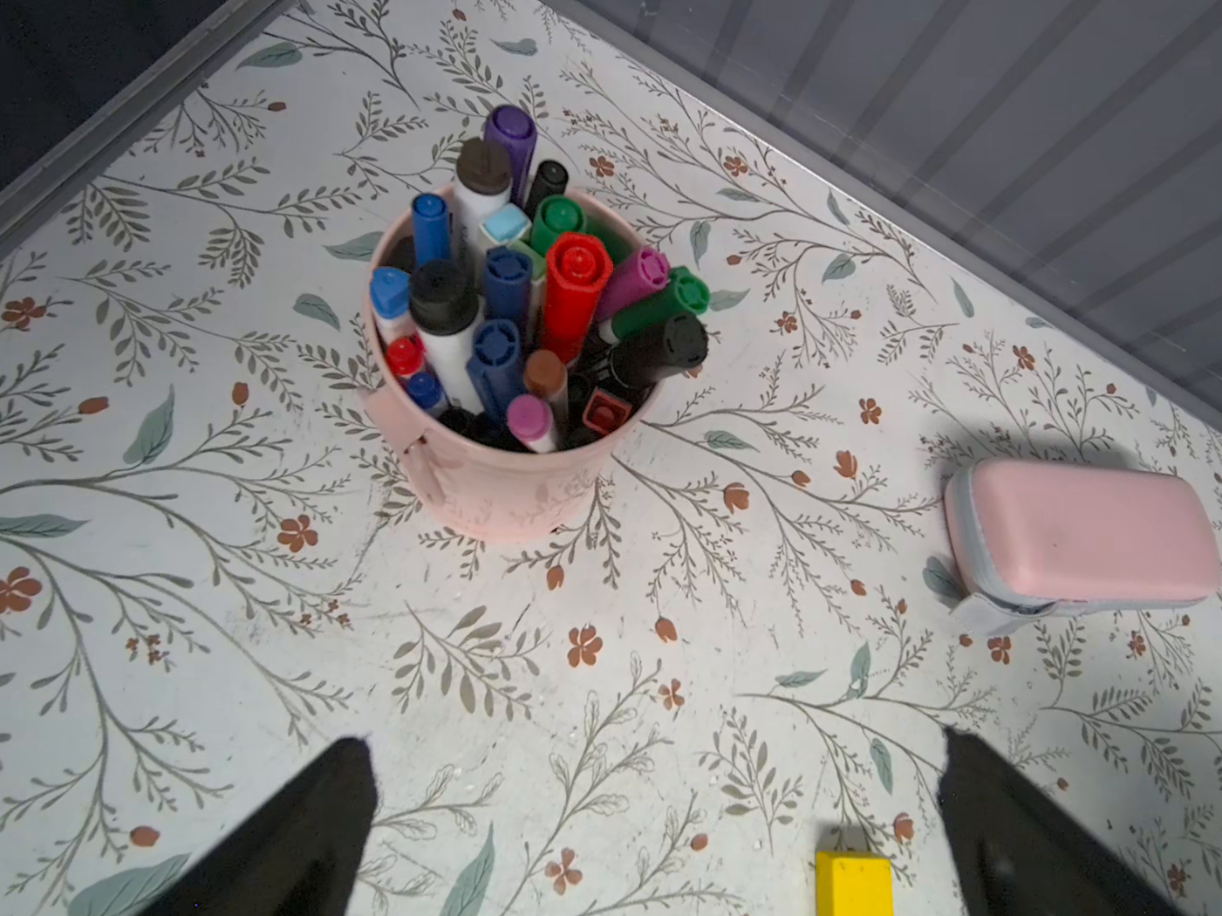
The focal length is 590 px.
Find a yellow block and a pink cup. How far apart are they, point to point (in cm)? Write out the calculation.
Yellow block: pixel (854, 878), depth ≈ 24.6 cm
Pink cup: pixel (499, 495), depth ≈ 19.4 cm
Gap in the image plane ≈ 20.6 cm
Depth gap = 24.6 − 19.4 = 5.2 cm
Total distance = √(gap in the image plane² + depth gap²) = √(20.6² + 5.2²) = 21.2 cm
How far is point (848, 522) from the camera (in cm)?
31.9
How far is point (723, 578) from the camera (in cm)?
28.7
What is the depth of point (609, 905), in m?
0.23
